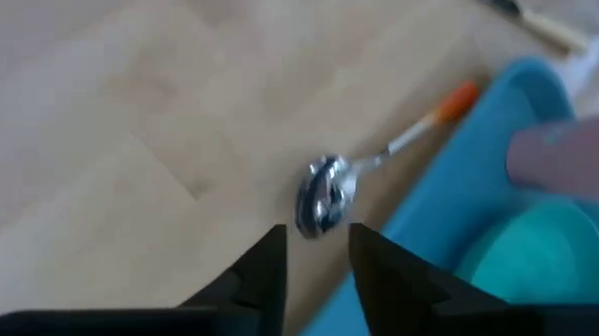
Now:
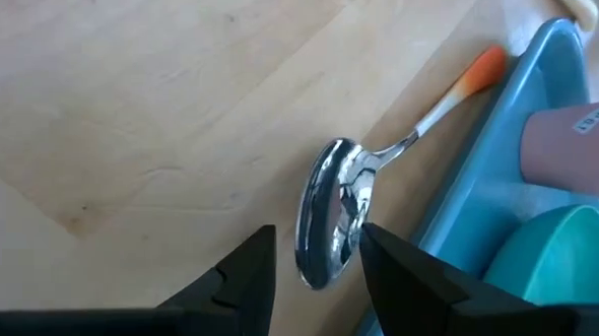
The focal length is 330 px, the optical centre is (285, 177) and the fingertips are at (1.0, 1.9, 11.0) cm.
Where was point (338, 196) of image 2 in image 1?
[325, 189]
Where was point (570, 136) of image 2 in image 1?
[540, 149]
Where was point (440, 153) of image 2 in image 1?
[418, 162]
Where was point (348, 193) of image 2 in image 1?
[334, 187]
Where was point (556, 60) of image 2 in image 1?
[536, 88]
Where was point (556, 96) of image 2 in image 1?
[544, 116]
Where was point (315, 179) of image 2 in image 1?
[308, 178]
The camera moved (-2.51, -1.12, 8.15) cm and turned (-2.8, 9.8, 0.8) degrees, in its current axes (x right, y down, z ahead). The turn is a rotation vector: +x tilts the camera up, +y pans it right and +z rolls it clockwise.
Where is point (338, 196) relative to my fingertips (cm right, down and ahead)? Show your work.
Same point in image 1: (325, 189)
Lens distortion: small
Without the rotation = (325, 189) rotated by (2.8, -9.8, -0.8) degrees = (268, 173)
Shift in x = 268 − 338 = -70 px
Pixels from centre = 268 − 285 = -17 px
Depth = (focal length × move right − pixels from centre × move ahead) ÷ shift = (330 × (-2.51) − (-17) × 8.15) ÷ (-70) = (-828.3 − (-138.55)) ÷ (-70) = -689.75 ÷ (-70) = 9.9 cm
Right of the camera = (x − centre x) × depth ÷ focal length = (338 − 285) × 9.9 ÷ 330 = 1.6 cm
Down from the camera = (y − centre y) × depth ÷ focal length = (196 − 177) × 9.9 ÷ 330 = 0.6 cm
Offset = (right, down, depth) − fingertips = (1.6, 0.6, 9.9) − (1.0, 1.9, 11.0) = (0.6, -1.3, -1.1) cm
Between the fingers? maybe
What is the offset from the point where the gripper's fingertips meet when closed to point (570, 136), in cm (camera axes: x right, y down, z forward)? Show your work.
Same point in image 1: (540, 149)
Lens distortion: small
Without the rotation = (540, 149) rotated by (2.8, -9.8, -0.8) degrees = (460, 134)
Shift in x = 460 − 570 = -110 px
Pixels from centre = 460 − 285 = 175 px
Depth = (focal length × move right − pixels from centre × move ahead) ÷ shift = (330 × (-2.51) − 175 × 8.15) ÷ (-110) = (-828.3 − 1426.25) ÷ (-110) = -2254.55 ÷ (-110) = 20.5 cm
Right of the camera ≈ 18.0 cm
Down from the camera ≈ -2.6 cm
Offset = (right, down, depth) − fingertips = (18.0, -2.6, 20.5) − (1.0, 1.9, 11.0) = (17.0, -4.5, 9.5) cm
Between the fingers? no
